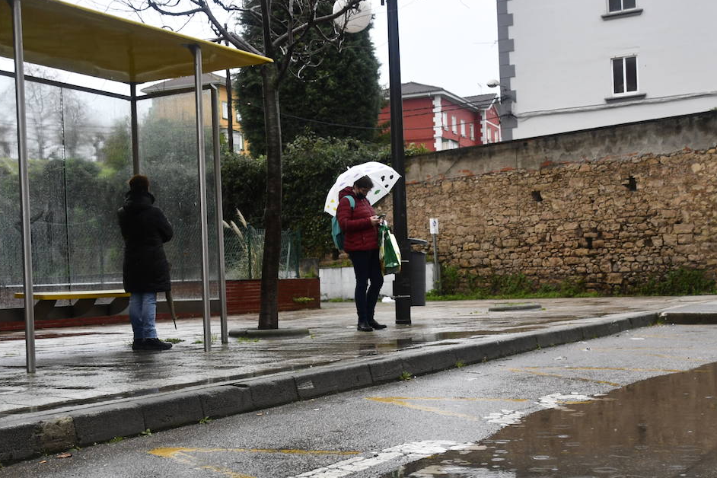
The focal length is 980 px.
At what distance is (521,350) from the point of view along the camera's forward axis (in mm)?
10098

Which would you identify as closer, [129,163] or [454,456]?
[454,456]

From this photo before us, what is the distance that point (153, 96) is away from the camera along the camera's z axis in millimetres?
11673

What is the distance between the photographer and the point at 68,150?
11.2 m

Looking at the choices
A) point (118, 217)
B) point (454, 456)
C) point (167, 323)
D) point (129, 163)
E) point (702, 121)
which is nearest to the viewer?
point (454, 456)

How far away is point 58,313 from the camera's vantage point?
919 centimetres

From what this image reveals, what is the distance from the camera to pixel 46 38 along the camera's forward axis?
930 cm

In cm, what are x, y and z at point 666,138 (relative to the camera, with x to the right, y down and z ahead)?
(693, -227, 2206)

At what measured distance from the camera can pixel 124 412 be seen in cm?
567

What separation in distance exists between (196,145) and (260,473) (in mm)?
6789

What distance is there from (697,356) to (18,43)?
6635 millimetres

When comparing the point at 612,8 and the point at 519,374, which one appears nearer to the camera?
the point at 519,374

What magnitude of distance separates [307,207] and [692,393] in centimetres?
2019

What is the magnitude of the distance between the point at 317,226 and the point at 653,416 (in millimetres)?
20717

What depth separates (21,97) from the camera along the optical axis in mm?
7785

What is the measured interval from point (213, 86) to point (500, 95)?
23.1 meters

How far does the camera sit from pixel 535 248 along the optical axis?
23824 mm

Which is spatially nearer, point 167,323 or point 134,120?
point 134,120

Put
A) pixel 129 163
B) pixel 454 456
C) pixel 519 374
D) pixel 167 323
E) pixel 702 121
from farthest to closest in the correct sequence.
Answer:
pixel 702 121 > pixel 167 323 > pixel 129 163 > pixel 519 374 > pixel 454 456

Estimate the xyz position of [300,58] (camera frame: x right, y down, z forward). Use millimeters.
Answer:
(-842, -2602, 14280)

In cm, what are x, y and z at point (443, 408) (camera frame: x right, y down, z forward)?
(56, 112, 641)

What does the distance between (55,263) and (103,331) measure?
3110mm

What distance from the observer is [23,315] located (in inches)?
348
